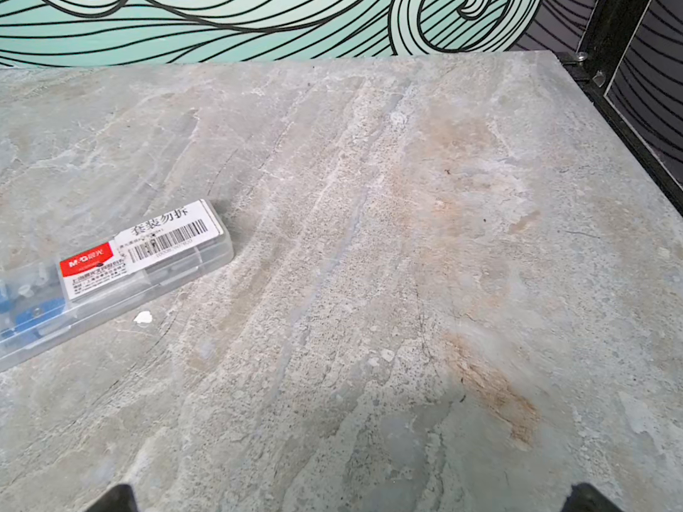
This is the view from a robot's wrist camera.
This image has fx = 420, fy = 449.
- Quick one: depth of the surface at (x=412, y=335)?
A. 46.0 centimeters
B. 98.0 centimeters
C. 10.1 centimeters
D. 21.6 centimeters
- D.
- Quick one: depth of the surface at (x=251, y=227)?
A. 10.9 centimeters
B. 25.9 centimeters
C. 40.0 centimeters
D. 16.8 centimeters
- B.
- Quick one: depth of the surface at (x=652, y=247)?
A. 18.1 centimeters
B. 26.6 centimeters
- B.
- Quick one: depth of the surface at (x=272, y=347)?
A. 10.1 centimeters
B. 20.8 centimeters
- B.
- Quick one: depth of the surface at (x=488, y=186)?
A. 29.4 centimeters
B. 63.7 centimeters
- A.
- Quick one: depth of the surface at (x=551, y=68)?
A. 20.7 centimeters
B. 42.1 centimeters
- B.
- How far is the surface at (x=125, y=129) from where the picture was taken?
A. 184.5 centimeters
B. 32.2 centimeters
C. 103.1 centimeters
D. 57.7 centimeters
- B.
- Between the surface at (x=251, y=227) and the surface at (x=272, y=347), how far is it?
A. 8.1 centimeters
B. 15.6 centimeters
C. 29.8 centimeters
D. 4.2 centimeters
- A.
